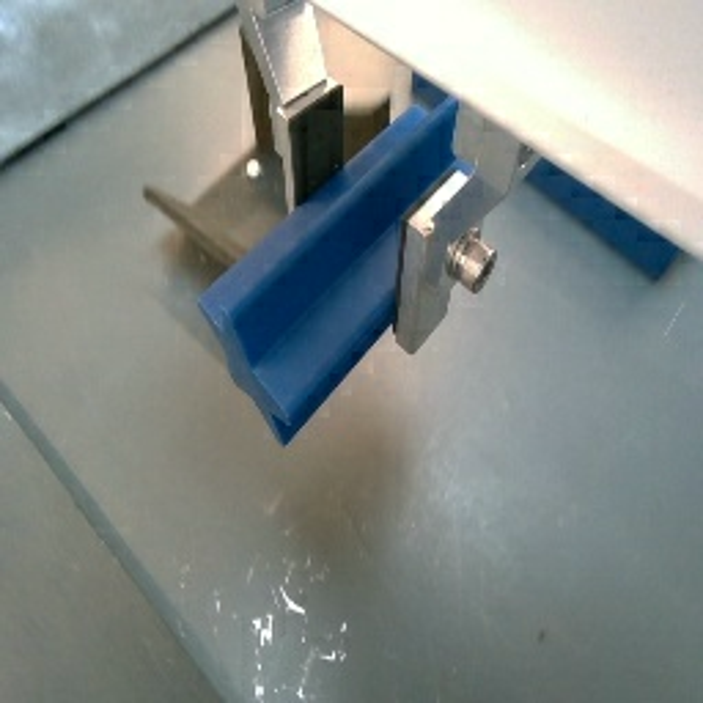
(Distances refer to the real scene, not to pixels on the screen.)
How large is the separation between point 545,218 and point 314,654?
10.26 inches

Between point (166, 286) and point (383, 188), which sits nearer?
point (383, 188)

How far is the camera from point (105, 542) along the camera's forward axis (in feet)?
0.697

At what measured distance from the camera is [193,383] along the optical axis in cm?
25.2

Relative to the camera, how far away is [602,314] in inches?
10.48

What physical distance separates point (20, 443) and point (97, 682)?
0.382 feet

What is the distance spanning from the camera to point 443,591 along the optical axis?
0.651 ft

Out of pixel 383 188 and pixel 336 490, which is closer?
pixel 383 188

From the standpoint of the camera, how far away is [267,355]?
12.4cm

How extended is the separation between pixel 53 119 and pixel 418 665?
41.2 centimetres

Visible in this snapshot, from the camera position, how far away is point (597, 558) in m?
0.203

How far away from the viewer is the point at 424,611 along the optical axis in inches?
7.69

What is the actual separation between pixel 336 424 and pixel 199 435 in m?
0.076

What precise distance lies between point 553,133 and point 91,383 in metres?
0.265

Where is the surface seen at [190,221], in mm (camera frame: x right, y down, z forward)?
(-92, -59, 258)

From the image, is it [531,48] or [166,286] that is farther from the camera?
[166,286]

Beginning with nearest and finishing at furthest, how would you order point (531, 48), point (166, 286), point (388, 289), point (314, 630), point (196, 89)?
point (531, 48), point (388, 289), point (314, 630), point (166, 286), point (196, 89)

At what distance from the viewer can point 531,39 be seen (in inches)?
2.51

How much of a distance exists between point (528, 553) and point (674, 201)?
177 mm

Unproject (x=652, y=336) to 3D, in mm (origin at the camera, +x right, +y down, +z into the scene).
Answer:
(188, -7, 258)

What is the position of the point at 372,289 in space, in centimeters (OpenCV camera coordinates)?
(0.9, -1.4, 13.2)

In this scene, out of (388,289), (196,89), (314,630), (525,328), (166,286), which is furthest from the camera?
(196,89)

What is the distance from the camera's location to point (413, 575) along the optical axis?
0.202 metres
